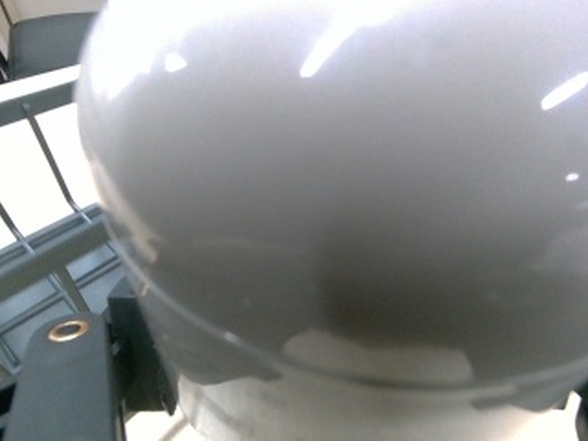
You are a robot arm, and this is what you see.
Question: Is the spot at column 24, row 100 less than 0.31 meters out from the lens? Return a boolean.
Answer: true

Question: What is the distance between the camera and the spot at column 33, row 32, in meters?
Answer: ~1.015 meters

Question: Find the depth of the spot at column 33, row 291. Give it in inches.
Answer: ~6.9 inches

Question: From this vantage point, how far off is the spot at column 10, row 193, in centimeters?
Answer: ~26.6 centimeters

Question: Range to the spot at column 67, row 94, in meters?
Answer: ~0.169 meters

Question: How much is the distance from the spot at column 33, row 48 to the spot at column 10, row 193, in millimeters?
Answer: ~906 millimeters

